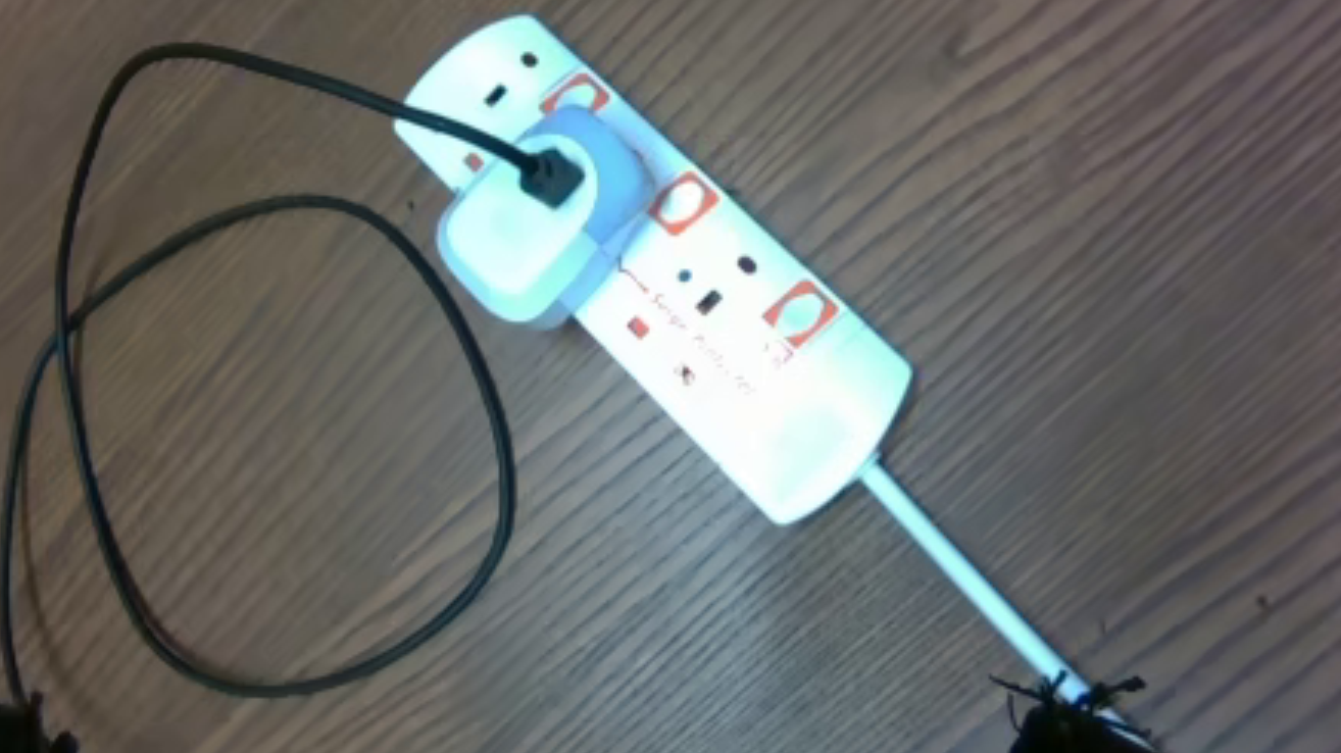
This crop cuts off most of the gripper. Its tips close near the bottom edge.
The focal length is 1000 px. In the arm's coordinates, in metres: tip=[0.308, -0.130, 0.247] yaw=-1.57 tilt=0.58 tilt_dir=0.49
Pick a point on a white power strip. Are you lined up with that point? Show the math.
White power strip: at (717, 319)
Going straight down, the gripper lands at: (754, 544)
Offset right in the image ≈ -0.008 m
Offset up in the image ≈ 0.074 m
Image right, in the arm's axes = (cos(yaw), sin(yaw)) = (cos(-1.57), sin(-1.57)) = (0.001, -1.000)
Image up, in the arm's axes = (-sin(yaw), cos(yaw)) = (1.000, 0.001)
Move = offset right × image right + offset up × image up = -0.008 × (0.001, -1.000) + 0.074 × (1.000, 0.001) = (0.074, 0.008) m
Goal = tip + move = (0.308, -0.130) + (0.074, 0.008) = (0.382, -0.122) m
Distance to move = √(0.074² + 0.008²) = 0.074 m
Lined up (within 0.02 m)? 0.074 ≥ 0.02, so no
